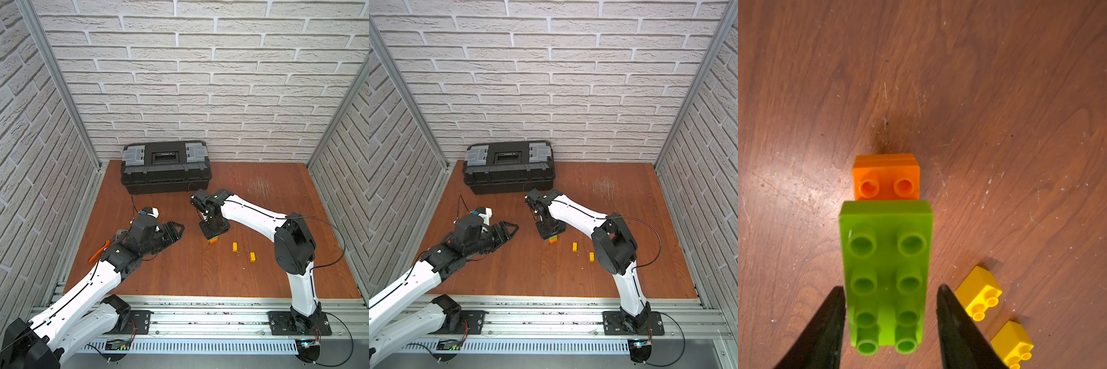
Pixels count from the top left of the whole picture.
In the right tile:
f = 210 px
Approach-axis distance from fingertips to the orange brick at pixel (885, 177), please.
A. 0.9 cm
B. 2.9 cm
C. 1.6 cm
B. 2.9 cm
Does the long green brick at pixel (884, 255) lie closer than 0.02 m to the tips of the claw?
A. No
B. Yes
A. No
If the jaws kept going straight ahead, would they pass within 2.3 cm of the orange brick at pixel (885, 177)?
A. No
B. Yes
A. No
